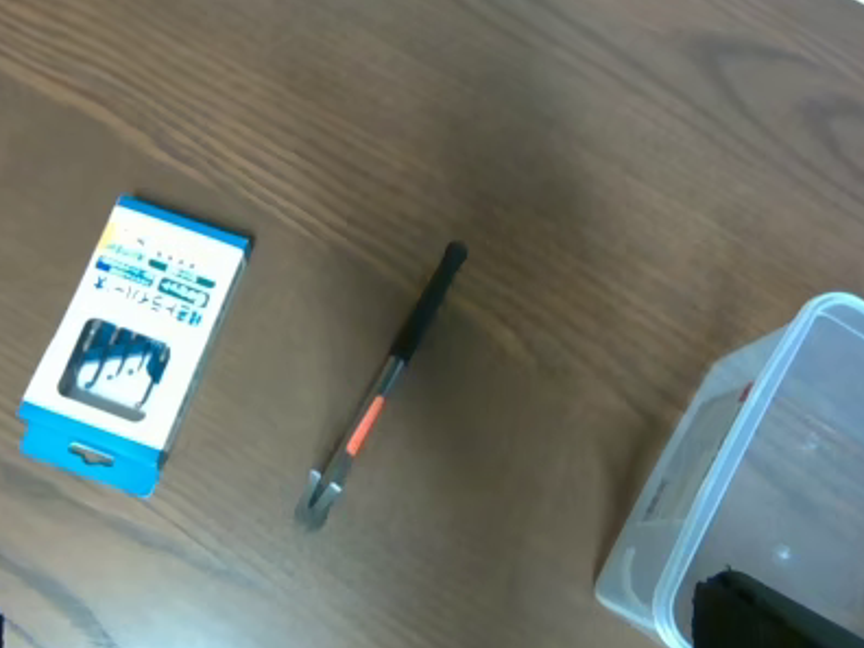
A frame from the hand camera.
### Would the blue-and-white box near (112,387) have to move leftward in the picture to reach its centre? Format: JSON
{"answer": "no"}

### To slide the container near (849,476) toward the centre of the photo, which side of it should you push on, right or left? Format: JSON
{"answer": "right"}

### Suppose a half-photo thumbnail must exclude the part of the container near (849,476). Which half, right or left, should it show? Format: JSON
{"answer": "left"}

